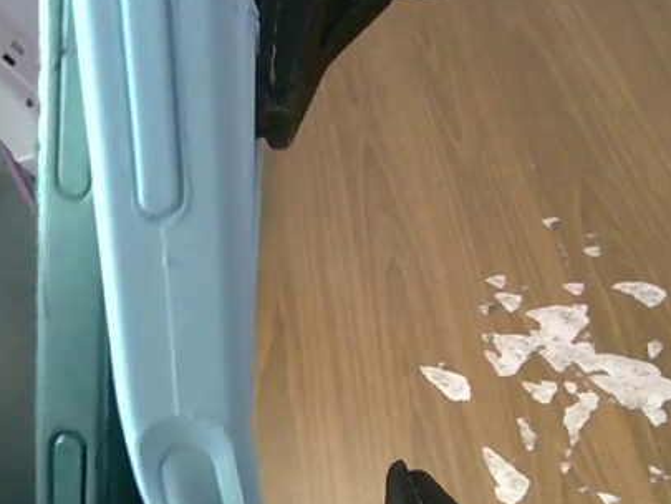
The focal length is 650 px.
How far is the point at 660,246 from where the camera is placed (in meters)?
0.381

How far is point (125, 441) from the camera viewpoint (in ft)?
0.196

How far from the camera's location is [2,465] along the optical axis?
19.64 inches

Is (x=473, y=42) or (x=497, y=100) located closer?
(x=497, y=100)

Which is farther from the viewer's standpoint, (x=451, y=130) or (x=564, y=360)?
(x=451, y=130)

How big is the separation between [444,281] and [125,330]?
1.269 ft

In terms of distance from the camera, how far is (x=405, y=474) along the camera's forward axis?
0.089 m

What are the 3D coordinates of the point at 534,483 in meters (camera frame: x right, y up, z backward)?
(0.103, -0.120, -0.333)

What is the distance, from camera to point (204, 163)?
4.9 cm

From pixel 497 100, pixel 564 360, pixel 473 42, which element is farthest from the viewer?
pixel 473 42

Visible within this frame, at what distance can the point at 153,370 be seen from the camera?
0.175ft

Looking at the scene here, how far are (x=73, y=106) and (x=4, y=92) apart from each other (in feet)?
1.271

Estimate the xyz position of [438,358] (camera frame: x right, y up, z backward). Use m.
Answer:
(0.063, -0.066, -0.398)

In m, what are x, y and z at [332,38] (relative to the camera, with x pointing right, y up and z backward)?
(-0.001, 0.042, -0.130)

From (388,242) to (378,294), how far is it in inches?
1.69

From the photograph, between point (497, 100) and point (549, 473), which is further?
point (497, 100)

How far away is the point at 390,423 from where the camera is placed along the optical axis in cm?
38.6

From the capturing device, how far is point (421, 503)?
7.9 centimetres

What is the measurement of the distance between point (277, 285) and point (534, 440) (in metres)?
0.220

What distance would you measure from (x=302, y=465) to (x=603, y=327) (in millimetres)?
194

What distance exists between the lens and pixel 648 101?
44.4 centimetres

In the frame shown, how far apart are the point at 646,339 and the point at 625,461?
0.069 m

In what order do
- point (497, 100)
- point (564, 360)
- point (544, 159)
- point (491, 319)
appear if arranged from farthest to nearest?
point (497, 100)
point (544, 159)
point (491, 319)
point (564, 360)
